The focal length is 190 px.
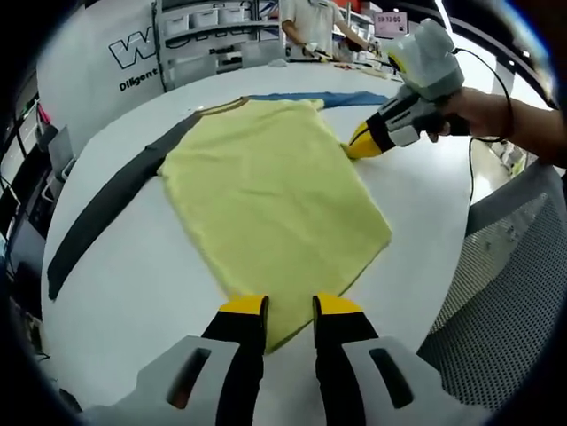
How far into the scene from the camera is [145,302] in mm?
110

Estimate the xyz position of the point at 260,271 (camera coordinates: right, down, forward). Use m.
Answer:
(-0.020, 0.043, 0.133)

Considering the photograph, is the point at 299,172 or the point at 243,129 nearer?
the point at 299,172

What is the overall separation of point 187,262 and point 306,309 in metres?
0.101

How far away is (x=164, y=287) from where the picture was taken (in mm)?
121

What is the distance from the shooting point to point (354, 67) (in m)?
1.065

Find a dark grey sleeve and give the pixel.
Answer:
[106, 217]

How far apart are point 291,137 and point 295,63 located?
1.180 m

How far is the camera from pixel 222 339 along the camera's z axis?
0.207ft

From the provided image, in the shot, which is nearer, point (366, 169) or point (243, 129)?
point (366, 169)

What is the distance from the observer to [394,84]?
2.396 ft

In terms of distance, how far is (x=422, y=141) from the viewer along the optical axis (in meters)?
0.281

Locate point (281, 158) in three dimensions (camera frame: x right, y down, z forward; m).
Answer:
(-0.008, -0.064, 0.216)

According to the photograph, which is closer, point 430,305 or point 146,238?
point 430,305

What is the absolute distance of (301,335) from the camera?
0.346ft

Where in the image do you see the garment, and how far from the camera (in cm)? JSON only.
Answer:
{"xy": [266, 195], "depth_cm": 17.9}

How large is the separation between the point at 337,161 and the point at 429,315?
0.626ft

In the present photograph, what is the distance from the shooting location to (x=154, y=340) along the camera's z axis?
3.59 inches

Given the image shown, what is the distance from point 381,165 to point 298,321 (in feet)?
0.679
